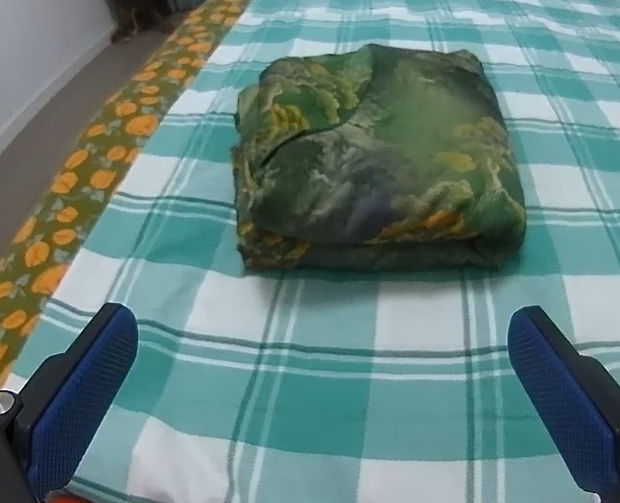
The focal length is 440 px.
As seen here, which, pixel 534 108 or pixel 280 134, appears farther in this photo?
pixel 534 108

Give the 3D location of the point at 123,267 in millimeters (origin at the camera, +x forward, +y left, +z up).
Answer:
(436, 195, -22)

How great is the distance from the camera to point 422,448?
0.983 feet

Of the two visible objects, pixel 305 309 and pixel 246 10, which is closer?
pixel 305 309

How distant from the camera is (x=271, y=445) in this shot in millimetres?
314

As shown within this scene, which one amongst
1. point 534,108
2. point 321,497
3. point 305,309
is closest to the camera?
point 321,497

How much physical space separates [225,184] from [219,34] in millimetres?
482

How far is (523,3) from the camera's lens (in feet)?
2.63

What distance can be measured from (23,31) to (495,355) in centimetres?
224.7

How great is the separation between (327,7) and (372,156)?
0.64 metres

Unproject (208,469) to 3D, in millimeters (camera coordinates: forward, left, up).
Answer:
(303, 76, -169)

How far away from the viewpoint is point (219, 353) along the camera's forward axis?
368 millimetres

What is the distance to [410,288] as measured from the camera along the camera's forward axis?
0.39 meters

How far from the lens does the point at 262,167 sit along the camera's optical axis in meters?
0.37

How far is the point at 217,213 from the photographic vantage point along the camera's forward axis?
0.48 meters

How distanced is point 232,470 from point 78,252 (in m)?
0.30

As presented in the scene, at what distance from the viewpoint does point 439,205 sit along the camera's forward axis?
348mm

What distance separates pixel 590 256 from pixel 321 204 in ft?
0.91

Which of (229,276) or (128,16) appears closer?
(229,276)

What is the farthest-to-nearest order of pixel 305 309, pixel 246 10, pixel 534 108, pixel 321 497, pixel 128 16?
pixel 128 16
pixel 246 10
pixel 534 108
pixel 305 309
pixel 321 497

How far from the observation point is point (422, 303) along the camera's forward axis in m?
0.38

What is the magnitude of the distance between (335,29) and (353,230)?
0.56 m

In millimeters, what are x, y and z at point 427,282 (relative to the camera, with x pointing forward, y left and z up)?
(392, -106, -29)
